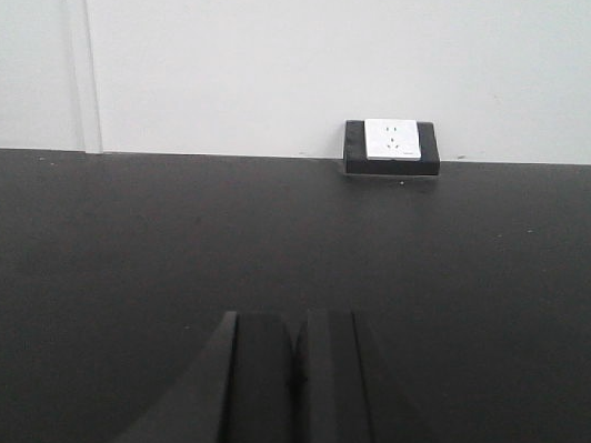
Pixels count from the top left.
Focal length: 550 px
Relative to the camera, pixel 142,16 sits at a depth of 84.5 cm.
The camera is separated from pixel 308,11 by 83.1 cm.
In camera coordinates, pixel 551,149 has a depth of 90.1 cm.
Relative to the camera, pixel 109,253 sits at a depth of 57.0 cm.
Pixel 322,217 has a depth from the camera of 67.9 cm.
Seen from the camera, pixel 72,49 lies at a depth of 87.2 cm.
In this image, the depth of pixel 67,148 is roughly 93.6 cm.
